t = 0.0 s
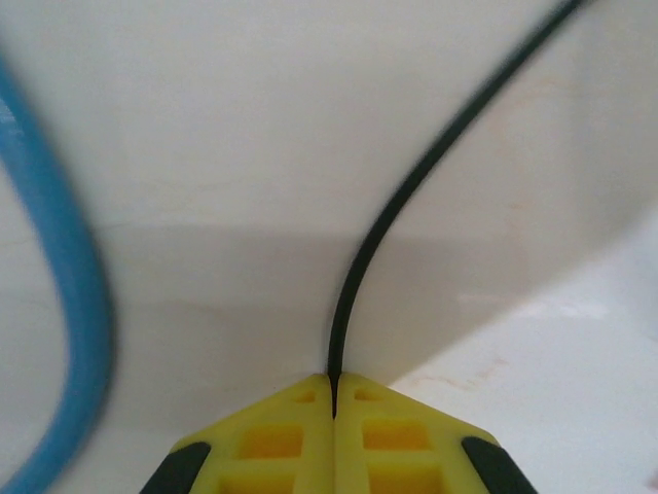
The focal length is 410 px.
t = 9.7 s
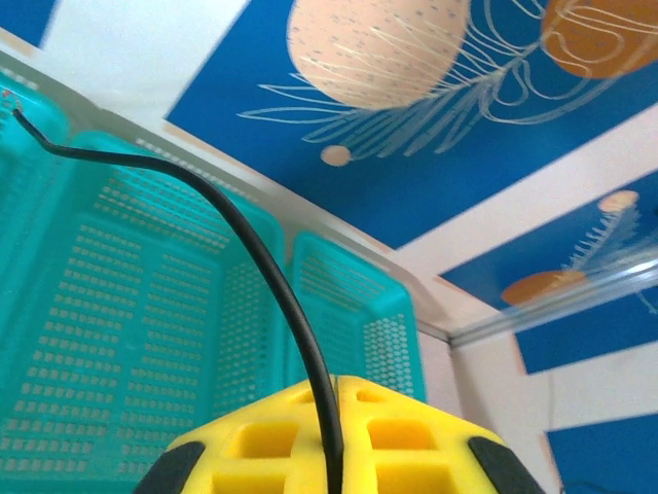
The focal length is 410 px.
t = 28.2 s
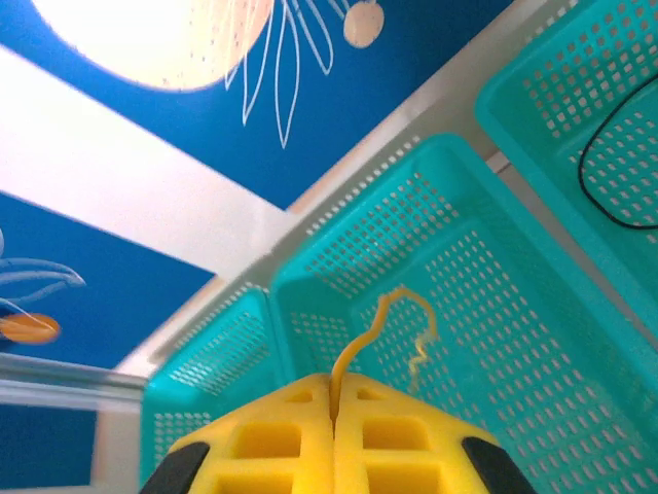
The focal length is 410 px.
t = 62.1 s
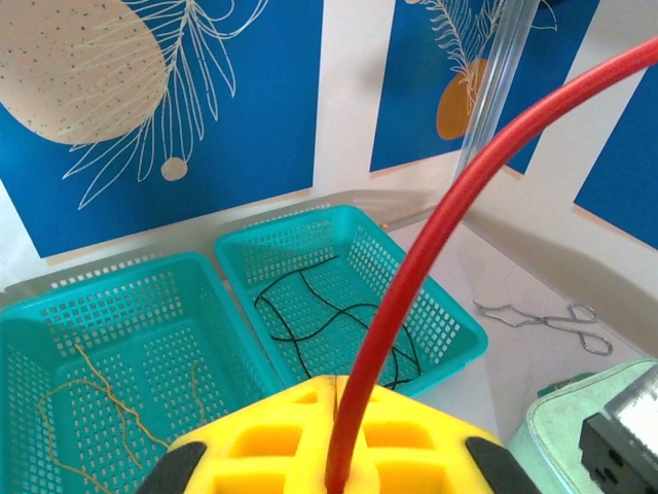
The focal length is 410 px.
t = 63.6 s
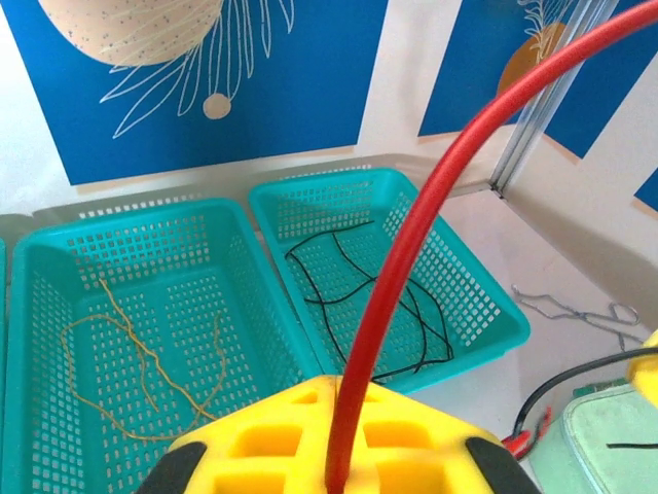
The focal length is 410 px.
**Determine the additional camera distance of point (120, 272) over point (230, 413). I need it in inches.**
About 3.2 inches.

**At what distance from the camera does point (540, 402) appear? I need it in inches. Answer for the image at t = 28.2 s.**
About 13.2 inches.

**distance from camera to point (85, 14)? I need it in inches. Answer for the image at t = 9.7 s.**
About 14.3 inches.

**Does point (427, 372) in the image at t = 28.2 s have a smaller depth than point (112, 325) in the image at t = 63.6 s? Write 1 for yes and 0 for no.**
1

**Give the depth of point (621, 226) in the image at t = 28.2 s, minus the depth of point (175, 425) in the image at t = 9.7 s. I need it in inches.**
-3.7 inches.

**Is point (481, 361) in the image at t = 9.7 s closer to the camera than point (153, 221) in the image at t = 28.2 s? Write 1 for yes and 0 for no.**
0

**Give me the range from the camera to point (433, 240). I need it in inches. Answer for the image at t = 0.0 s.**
About 3.3 inches.

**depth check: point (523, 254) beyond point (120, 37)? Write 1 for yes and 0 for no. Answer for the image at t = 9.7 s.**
1

